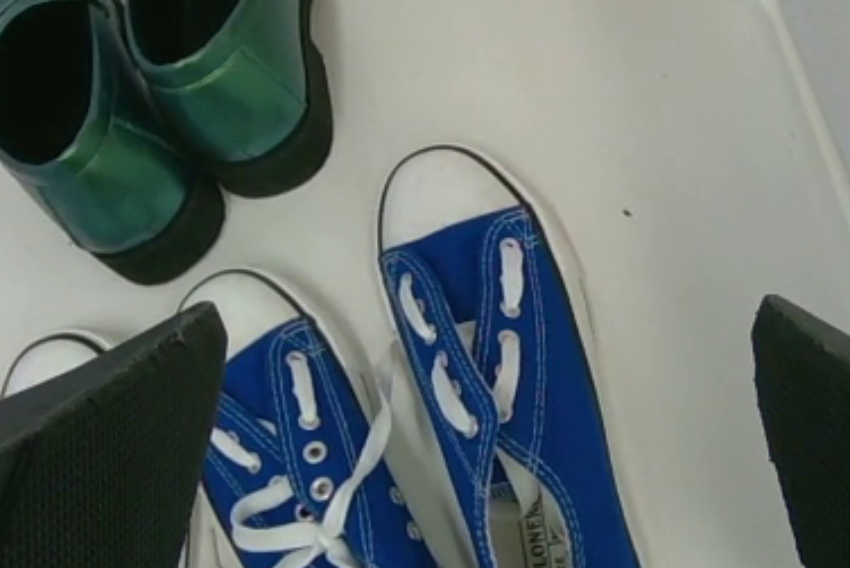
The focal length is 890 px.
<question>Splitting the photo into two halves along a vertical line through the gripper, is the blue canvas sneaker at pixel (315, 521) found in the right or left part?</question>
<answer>left</answer>
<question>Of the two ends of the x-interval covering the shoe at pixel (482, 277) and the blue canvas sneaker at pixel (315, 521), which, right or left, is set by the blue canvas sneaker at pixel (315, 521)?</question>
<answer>left</answer>
